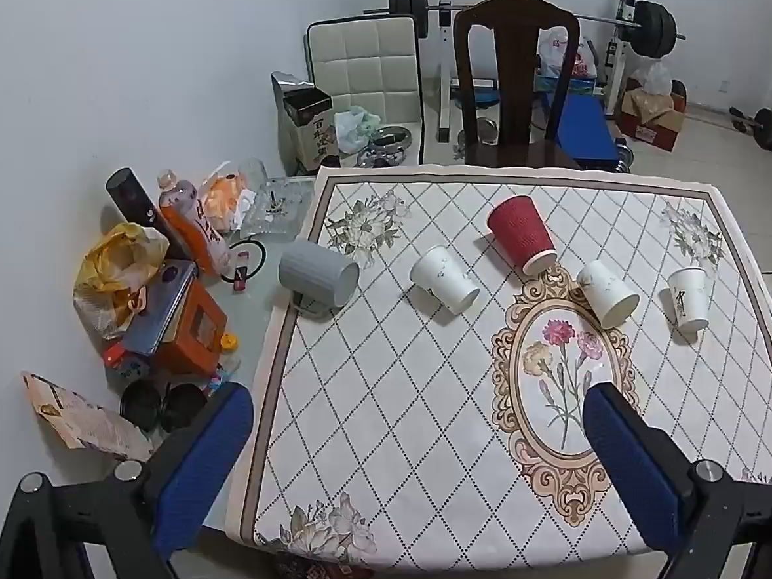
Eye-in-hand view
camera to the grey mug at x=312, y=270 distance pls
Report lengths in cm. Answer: 58
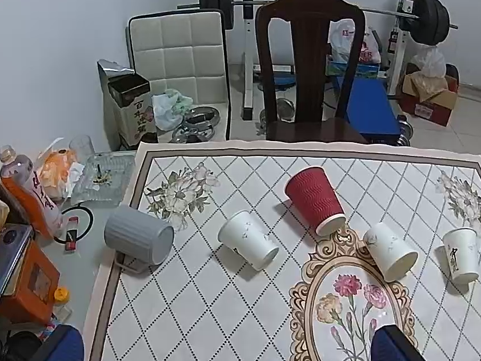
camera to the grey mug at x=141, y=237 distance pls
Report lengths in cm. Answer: 58
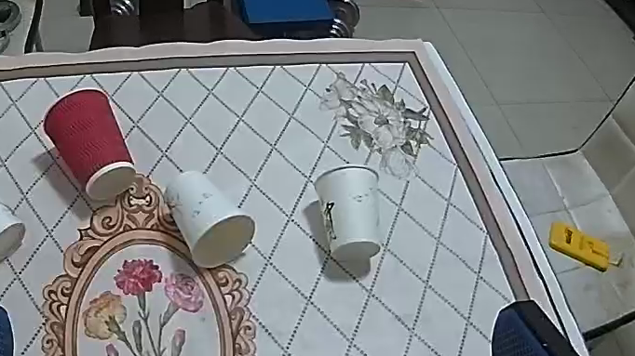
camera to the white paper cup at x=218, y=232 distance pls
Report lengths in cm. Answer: 57
